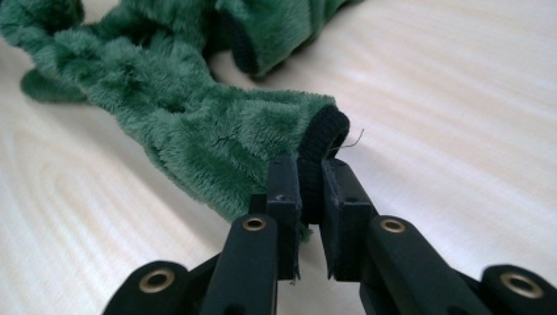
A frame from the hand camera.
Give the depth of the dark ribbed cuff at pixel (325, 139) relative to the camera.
95 mm
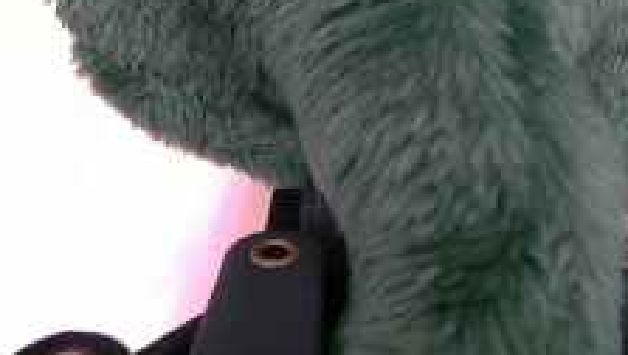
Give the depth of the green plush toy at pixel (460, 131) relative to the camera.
63 mm
